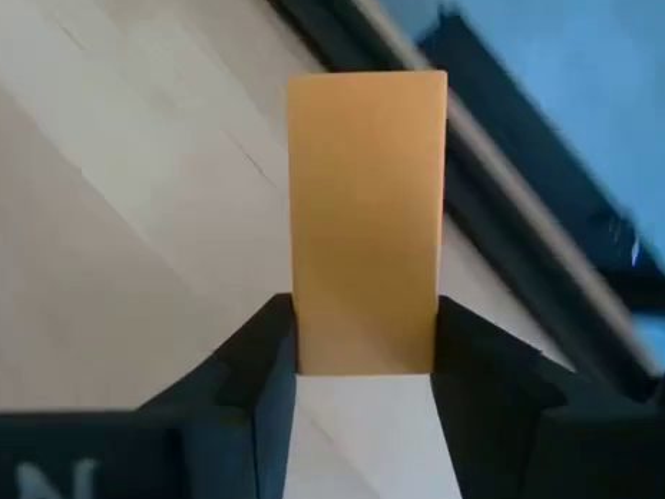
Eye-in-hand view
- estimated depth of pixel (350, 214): 3.7 in
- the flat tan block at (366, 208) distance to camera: 3.7 in
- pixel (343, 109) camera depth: 3.5 in
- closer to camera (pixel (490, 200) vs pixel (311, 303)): pixel (311, 303)
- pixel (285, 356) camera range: 3.2 in
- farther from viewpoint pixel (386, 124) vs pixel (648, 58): pixel (648, 58)
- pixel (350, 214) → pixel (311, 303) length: 0.8 in
